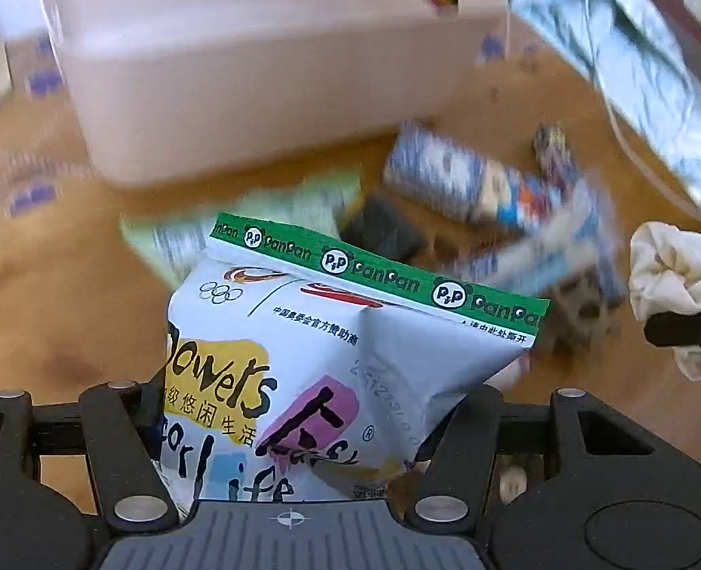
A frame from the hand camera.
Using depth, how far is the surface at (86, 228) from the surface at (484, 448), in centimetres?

28.1 cm.

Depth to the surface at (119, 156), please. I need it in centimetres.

26.4 cm.

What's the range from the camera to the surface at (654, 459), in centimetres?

7.0 cm.

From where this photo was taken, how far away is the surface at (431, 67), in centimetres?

31.7 cm.

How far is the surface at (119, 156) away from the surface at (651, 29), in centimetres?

70.5 cm.

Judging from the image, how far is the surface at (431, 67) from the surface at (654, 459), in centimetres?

30.1 cm.

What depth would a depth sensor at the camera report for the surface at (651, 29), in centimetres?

56.9 cm.

